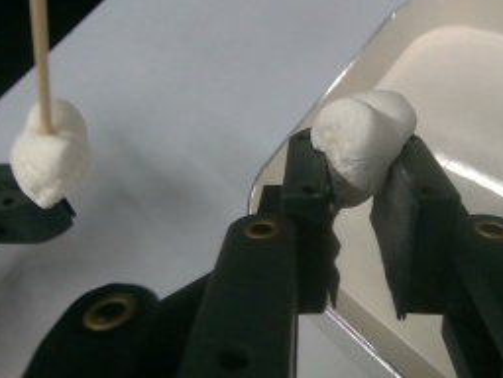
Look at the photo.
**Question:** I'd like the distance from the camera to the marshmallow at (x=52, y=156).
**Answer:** Roughly 127 millimeters from the viewpoint.

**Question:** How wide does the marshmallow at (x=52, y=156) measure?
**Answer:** I'd estimate 27 millimeters.

